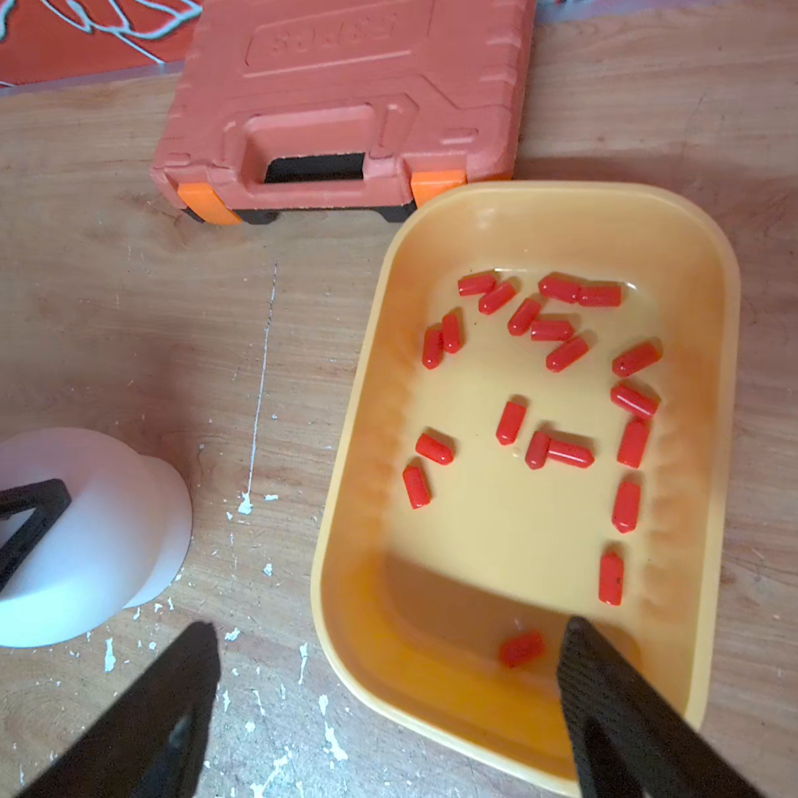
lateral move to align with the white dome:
Left 15.9 cm
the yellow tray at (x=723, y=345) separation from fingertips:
18.5 cm
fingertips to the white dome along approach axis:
12.9 cm
